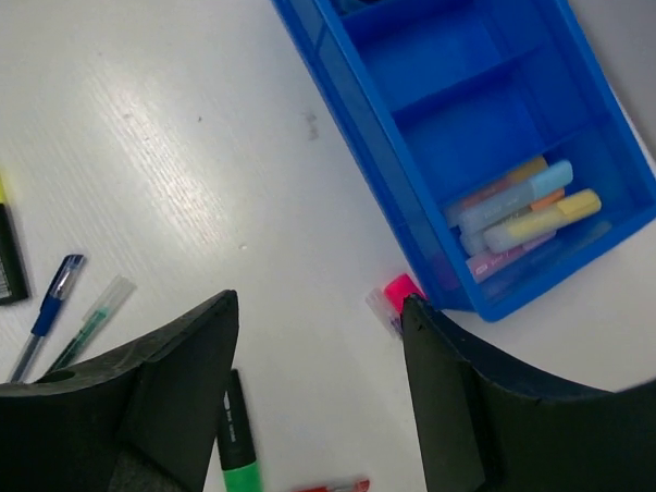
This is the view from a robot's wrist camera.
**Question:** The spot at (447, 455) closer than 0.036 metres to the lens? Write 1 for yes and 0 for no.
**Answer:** 0

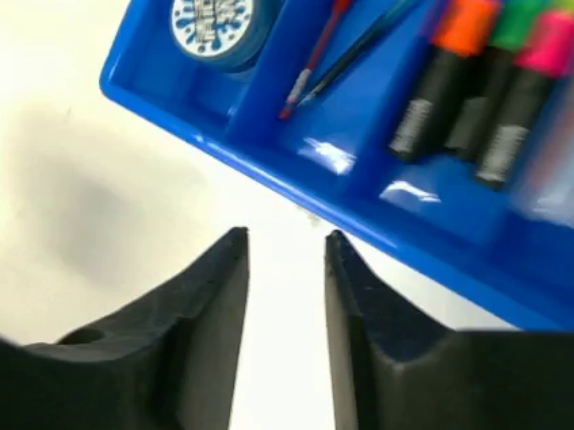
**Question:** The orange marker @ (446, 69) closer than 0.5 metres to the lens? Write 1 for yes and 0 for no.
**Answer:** 1

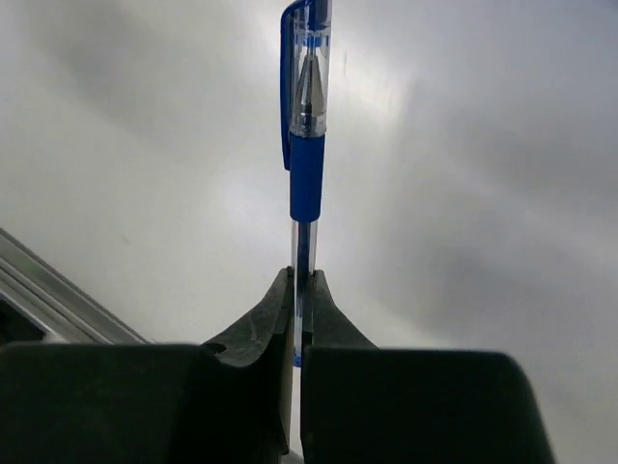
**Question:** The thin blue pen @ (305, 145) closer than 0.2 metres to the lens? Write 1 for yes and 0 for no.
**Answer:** 1

